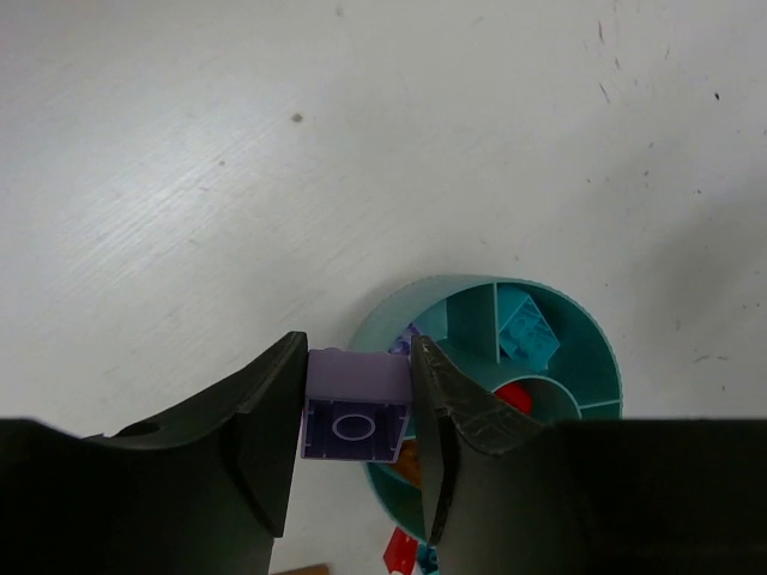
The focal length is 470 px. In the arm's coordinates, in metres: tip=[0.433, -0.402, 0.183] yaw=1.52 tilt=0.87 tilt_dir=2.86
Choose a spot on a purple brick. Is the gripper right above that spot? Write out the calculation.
Purple brick: at (357, 395)
Going straight down, the gripper lands at: (357, 344)
Offset right in the picture ≈ -0.005 m
Offset up in the picture ≈ -0.011 m
Picture right, in the arm's axes = (cos(yaw), sin(yaw)) = (cos(1.52), sin(1.52)) = (0.051, 0.999)
Picture up, in the arm's axes = (-sin(yaw), cos(yaw)) = (-0.999, 0.051)
Move = offset right × picture right + offset up × picture up = -0.005 × (0.051, 0.999) + (-0.011) × (-0.999, 0.051) = (0.011, -0.006) m
Goal = tip + move = (0.433, -0.402) + (0.011, -0.006) = (0.444, -0.408) m
Length of the move = √(0.011² + (-0.006)²) = 0.013 m
Lined up (within 0.02 m)? 0.013 < 0.02, so yes
